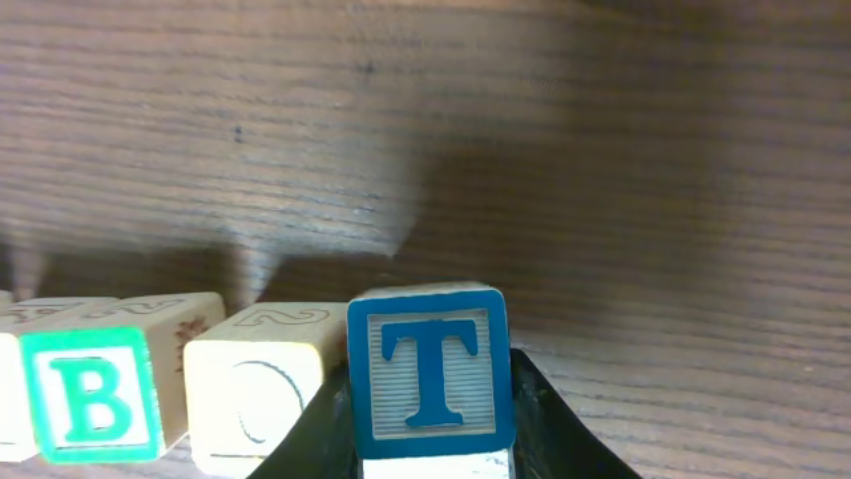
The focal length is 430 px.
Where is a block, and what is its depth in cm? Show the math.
Location: (430, 367)
Edge pixels: (350, 376), (508, 365)
Span in the image = √((508 − 350)² + (376 − 365)²) = 158 px
Actual span ≈ 3.0 cm
Depth = focal length × actual span / span in the image = 430 × 3.0 / 158 = 8.2 cm
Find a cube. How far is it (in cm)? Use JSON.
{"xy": [261, 359], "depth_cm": 8.6}
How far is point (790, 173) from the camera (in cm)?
10.1
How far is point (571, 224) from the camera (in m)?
0.107
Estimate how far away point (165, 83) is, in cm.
11.4
